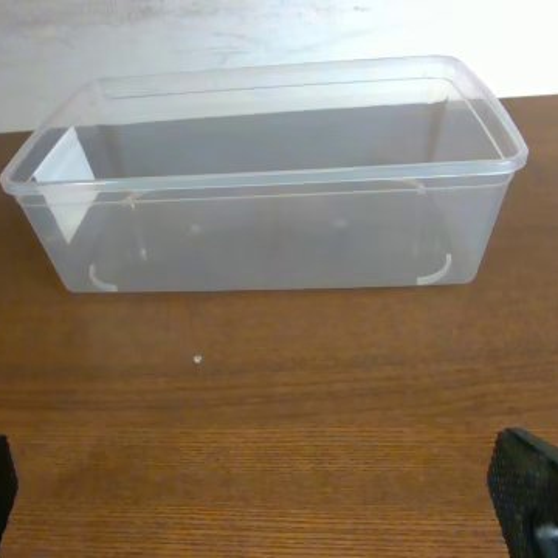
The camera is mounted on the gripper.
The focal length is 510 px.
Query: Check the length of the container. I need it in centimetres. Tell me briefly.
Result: Approximately 30.5 centimetres.
